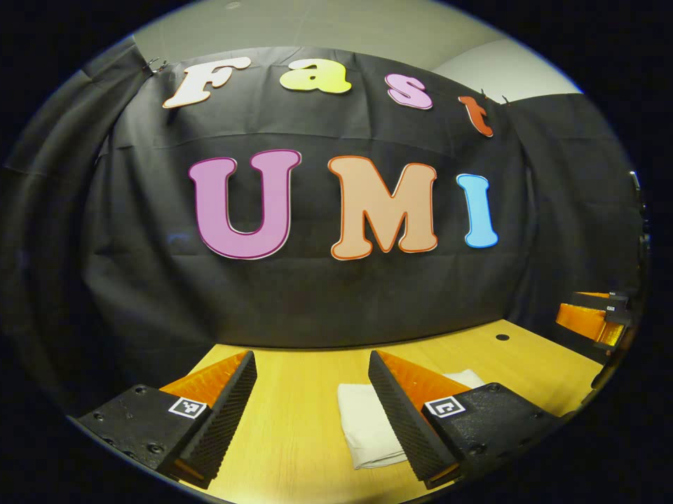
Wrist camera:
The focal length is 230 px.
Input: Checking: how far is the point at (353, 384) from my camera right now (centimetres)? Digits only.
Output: 43.4
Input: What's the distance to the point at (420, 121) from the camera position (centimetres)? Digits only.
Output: 58.4
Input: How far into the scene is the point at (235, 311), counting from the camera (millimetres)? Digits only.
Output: 548
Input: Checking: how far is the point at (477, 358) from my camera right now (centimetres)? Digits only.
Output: 48.5
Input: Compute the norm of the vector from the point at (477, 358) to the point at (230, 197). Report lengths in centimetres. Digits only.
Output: 83.9
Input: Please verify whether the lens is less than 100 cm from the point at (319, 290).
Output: yes
